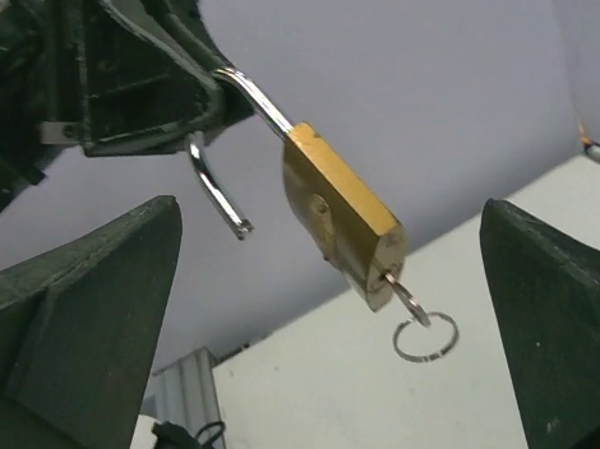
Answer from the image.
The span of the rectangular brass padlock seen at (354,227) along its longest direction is 5.6 centimetres.
